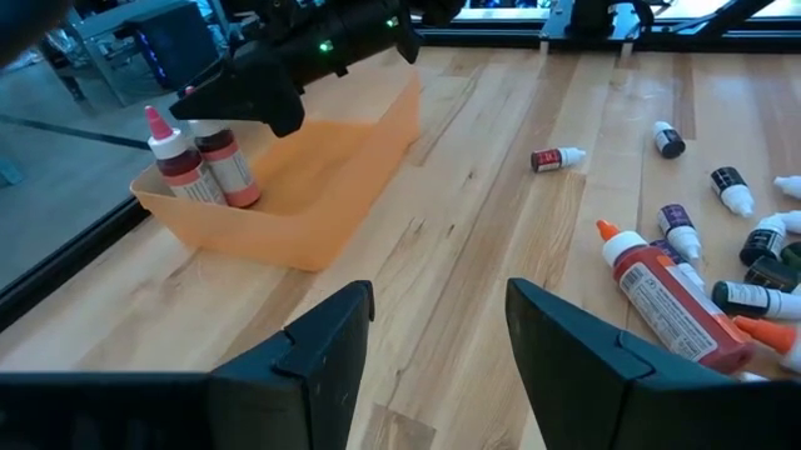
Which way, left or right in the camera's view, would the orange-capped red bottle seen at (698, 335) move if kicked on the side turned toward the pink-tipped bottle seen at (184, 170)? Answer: right
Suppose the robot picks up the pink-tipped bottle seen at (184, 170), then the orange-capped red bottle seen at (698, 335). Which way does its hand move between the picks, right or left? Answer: right
